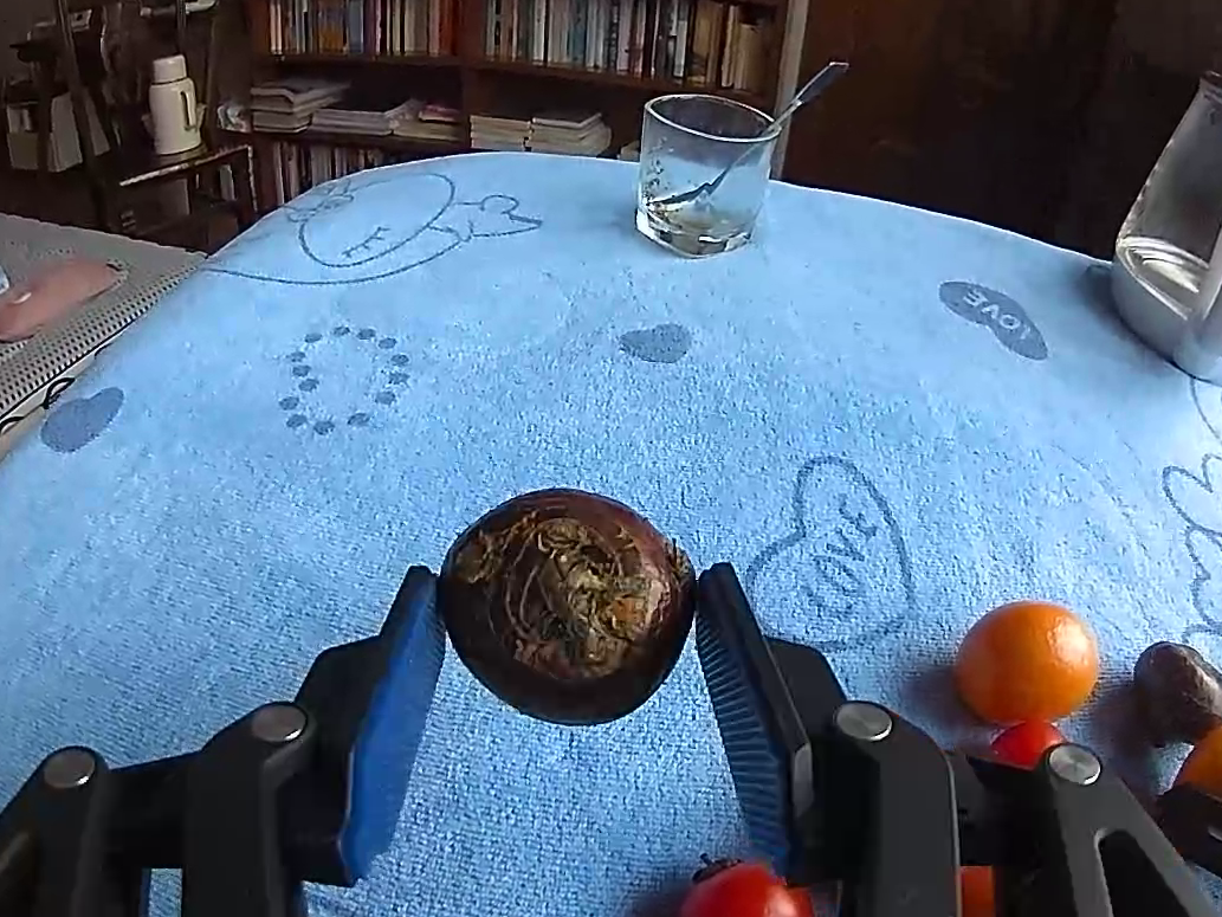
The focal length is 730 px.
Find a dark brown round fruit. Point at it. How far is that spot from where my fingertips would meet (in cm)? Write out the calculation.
Where the fingertips would meet: pixel (568, 587), depth ≈ 13.1 cm
Dark brown round fruit: pixel (567, 601), depth ≈ 10.9 cm
Forward = object depth - fingertip depth = 10.9 - 13.1 = -2.2 cm
Right of the fingertips ≈ 0.0 cm
Down from the fingertips ≈ -0.3 cm
Distance = √(forward² + right² + down²) = √((-2.2)² + 0.0² + (-0.3)²) = 2.2 cm
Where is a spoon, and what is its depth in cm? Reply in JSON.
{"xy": [823, 78], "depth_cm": 32.7}
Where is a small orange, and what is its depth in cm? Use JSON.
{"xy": [1027, 660], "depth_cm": 15.8}
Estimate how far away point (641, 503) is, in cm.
23.7
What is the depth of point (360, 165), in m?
2.162
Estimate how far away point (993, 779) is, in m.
0.067
